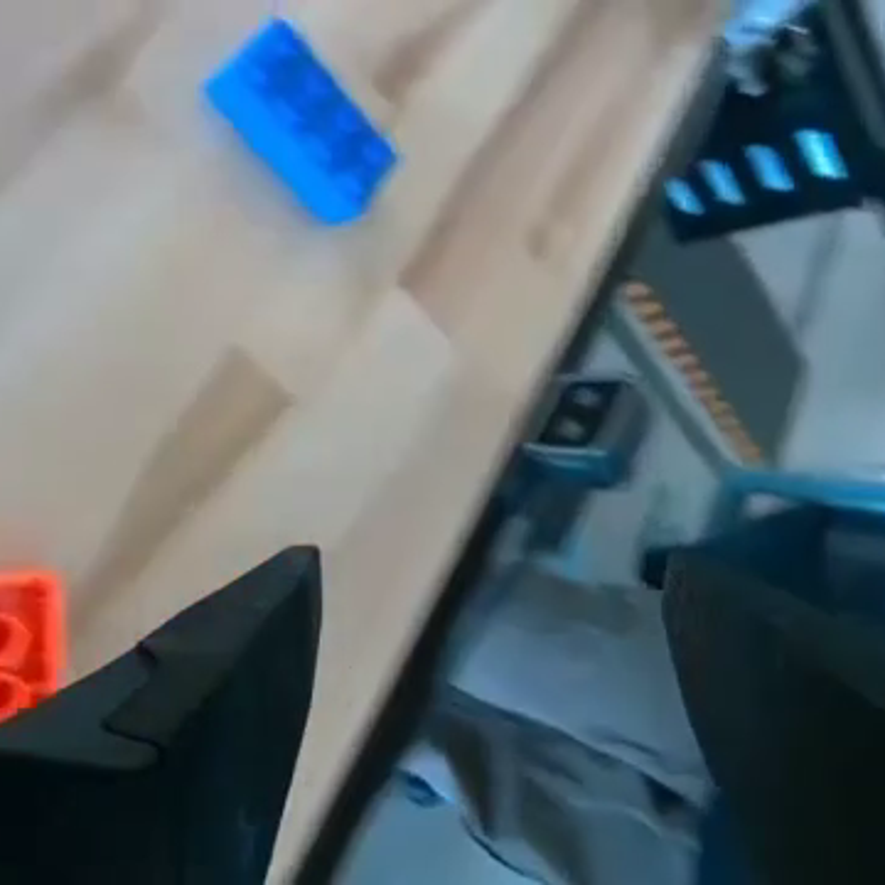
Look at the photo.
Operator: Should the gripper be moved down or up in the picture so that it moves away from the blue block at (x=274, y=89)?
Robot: Down
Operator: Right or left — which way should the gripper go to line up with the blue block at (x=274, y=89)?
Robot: Left
